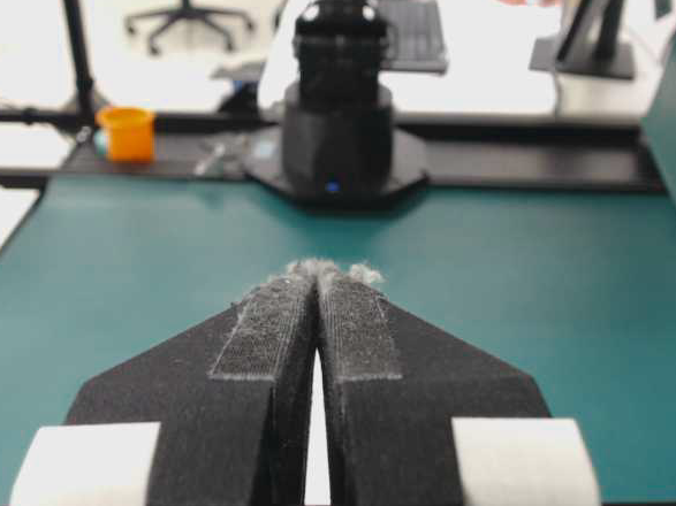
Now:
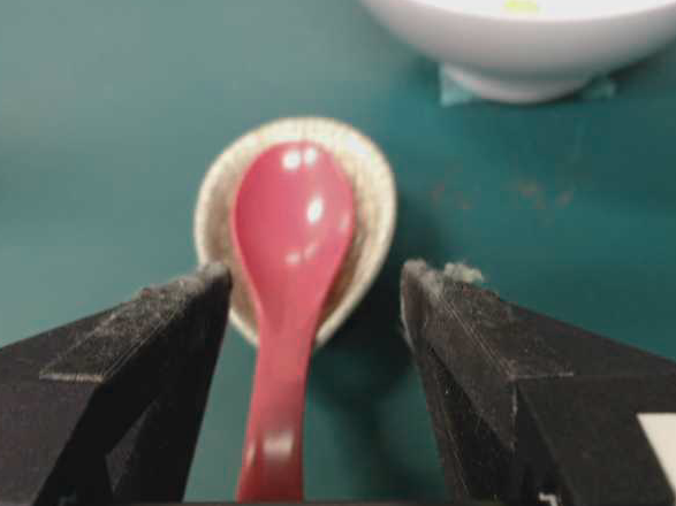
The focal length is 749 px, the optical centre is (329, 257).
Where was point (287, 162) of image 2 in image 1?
out of view
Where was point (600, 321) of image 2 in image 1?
out of view
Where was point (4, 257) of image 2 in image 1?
out of view
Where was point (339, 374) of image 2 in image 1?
out of view
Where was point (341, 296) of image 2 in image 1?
out of view
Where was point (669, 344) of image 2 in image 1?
out of view
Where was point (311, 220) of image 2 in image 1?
out of view
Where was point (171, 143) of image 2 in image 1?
out of view
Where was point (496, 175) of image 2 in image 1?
out of view
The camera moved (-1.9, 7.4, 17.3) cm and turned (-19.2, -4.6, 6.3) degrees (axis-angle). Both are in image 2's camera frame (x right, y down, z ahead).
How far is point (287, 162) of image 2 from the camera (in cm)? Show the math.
Same point in image 1: out of view, so can't triangulate
Depth ≈ 24.3 cm
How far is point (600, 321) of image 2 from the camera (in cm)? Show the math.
Same point in image 1: out of view, so can't triangulate
Depth ≈ 22.1 cm
